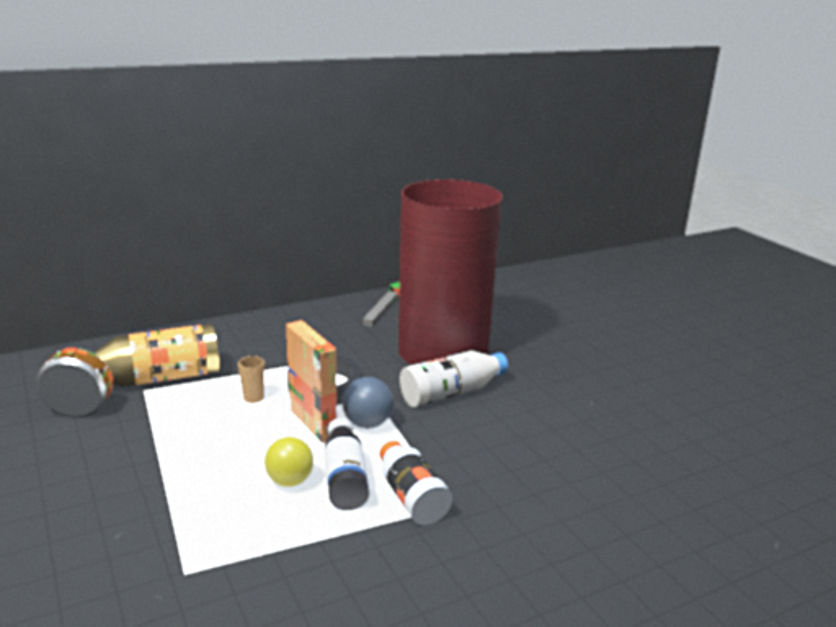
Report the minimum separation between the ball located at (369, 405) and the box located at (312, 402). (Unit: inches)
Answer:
Approximately 0.6 in.
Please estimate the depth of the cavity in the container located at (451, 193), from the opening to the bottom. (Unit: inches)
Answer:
Approximately 9.6 in.
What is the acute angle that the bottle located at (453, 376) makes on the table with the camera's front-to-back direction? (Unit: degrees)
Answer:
Approximately 60°.
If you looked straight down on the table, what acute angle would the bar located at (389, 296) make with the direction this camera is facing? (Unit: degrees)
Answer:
Approximately 18°.
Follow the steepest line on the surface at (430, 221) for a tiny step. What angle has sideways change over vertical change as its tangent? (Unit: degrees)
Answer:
Approximately 0°.
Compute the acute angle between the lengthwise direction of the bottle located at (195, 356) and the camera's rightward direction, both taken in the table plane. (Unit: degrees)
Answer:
Approximately 22°.
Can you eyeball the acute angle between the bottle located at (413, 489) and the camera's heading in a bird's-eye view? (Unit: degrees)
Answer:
Approximately 27°.
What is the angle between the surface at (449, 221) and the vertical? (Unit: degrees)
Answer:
Approximately 0°.
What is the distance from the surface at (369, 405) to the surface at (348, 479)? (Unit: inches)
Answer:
Approximately 5.6 in.
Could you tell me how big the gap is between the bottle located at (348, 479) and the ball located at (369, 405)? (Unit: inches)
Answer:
Approximately 0.5 in.
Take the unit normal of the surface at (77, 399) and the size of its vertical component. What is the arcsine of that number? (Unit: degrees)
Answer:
Approximately 0°.
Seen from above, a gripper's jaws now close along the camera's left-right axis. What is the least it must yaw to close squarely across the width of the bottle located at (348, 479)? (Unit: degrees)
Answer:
Approximately 10°.
